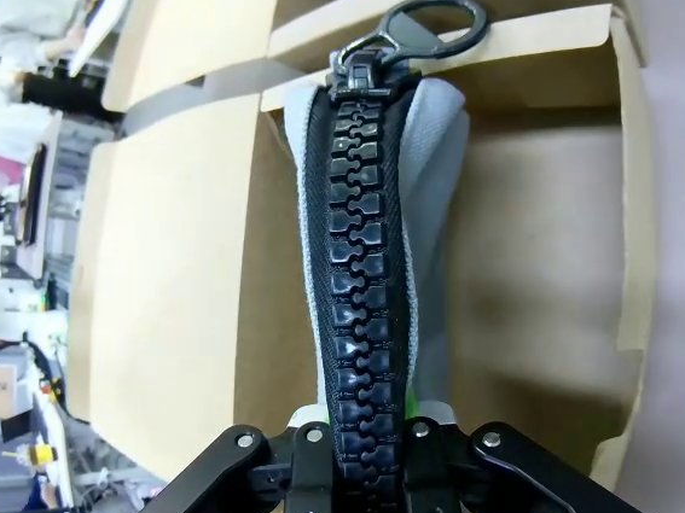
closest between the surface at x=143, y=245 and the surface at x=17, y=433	surface at x=143, y=245
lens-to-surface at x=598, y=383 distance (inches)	7.0
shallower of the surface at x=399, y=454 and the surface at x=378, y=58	surface at x=399, y=454
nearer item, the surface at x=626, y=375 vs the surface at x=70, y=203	surface at x=626, y=375
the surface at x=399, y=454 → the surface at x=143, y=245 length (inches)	9.8
